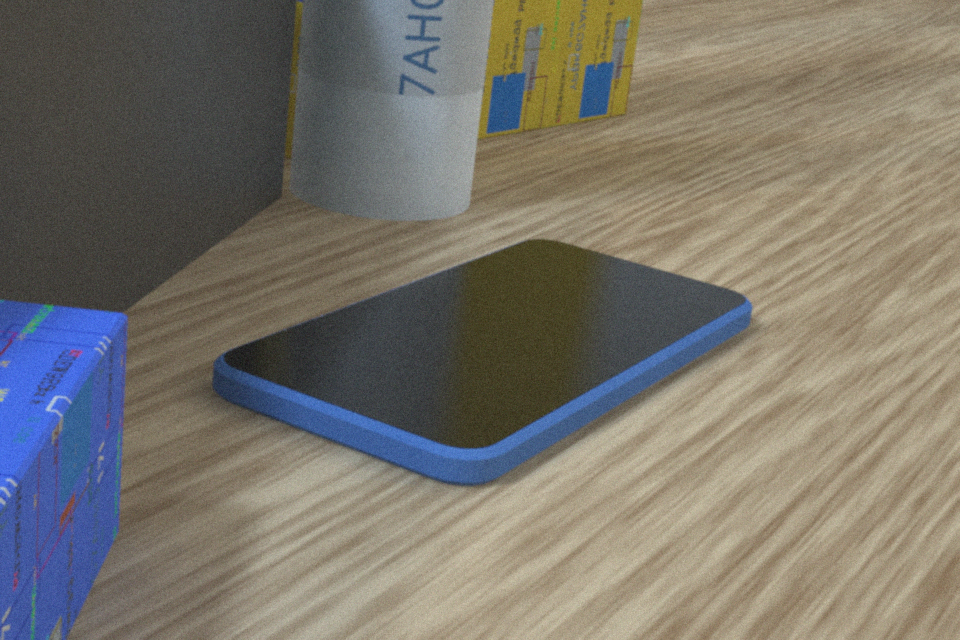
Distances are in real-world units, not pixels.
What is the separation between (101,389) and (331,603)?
54 millimetres

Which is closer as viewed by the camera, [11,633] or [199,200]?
[11,633]

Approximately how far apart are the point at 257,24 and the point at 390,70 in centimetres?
4.6

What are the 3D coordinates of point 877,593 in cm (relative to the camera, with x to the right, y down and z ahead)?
(7.5, 5.1, 29.5)

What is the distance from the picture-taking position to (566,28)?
637mm

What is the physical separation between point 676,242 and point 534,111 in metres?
0.148

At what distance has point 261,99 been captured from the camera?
46.6cm

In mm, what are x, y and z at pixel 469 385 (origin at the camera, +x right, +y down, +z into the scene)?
(-2, 14, 347)

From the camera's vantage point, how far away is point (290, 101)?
0.544 m

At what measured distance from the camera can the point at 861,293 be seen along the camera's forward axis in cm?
47.7

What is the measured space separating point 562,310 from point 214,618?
167 mm

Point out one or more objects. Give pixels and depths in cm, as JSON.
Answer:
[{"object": "phone", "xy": [482, 357], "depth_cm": 36.5}]

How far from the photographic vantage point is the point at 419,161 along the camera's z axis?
48.9cm

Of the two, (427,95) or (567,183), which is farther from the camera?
(567,183)

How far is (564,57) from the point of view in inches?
25.26

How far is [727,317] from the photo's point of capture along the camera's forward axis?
1.365 ft

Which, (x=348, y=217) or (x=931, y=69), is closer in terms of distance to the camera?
(x=348, y=217)

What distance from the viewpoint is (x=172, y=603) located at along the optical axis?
262 mm
